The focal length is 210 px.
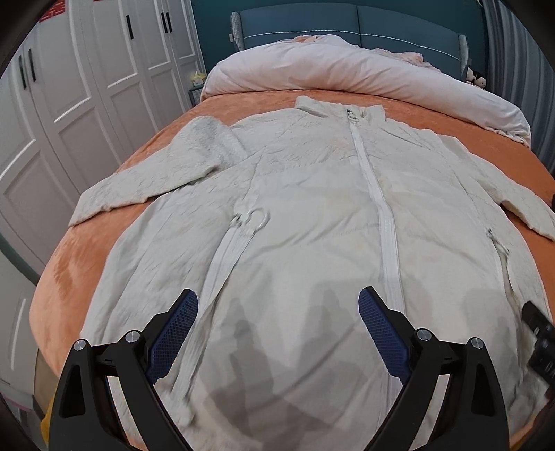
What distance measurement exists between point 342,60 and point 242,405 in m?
0.941

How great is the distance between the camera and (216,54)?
1399mm

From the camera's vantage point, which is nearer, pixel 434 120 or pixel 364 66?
pixel 434 120

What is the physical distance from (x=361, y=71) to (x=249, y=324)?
0.872m

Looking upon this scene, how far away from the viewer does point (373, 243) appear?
0.577 feet

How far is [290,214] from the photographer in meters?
0.201

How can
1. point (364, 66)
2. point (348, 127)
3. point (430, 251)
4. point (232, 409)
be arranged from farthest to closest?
point (364, 66) → point (348, 127) → point (430, 251) → point (232, 409)

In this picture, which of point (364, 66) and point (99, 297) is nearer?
point (99, 297)

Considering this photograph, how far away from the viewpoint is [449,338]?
0.109 m

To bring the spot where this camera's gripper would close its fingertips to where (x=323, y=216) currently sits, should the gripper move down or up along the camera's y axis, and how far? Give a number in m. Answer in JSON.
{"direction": "up", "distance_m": 0.051}

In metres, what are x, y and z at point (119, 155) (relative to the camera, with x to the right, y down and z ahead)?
(-0.947, -0.467, 0.960)

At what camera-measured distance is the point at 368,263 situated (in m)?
0.163

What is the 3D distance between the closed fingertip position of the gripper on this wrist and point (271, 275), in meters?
0.033

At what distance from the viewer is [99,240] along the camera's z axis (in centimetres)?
27.5

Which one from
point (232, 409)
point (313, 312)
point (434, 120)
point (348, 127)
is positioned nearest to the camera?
point (232, 409)

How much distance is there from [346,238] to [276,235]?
6.0 cm

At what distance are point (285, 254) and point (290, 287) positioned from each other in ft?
0.099

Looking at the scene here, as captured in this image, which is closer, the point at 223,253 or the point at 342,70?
the point at 223,253

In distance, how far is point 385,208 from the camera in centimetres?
20.8

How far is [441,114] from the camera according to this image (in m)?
0.554

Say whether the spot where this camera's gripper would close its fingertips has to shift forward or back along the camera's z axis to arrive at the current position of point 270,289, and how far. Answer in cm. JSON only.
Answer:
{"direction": "forward", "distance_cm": 2.5}

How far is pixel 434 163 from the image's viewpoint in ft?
0.932

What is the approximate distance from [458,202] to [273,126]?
36.0 centimetres

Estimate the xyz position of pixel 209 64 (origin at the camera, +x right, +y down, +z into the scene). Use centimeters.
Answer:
(-65.3, -160.5, 148.7)

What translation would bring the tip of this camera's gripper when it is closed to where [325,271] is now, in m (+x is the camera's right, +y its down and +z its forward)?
(0.036, -0.006, 0.030)

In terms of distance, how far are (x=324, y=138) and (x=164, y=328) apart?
36.9 cm

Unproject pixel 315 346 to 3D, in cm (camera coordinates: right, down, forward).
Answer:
(2.3, 7.2, 12.5)
